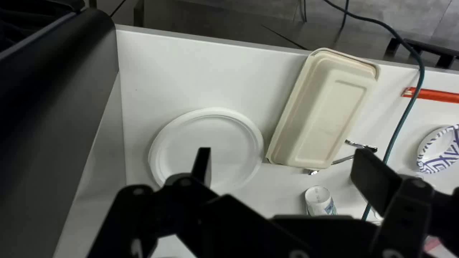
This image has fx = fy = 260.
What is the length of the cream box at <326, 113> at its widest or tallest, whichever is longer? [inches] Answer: 9
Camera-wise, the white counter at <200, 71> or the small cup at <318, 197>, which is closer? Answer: white counter
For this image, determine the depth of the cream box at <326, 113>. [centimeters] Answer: 46
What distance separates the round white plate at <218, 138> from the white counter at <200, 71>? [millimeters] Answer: 140
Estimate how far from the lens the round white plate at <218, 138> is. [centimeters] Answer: 52
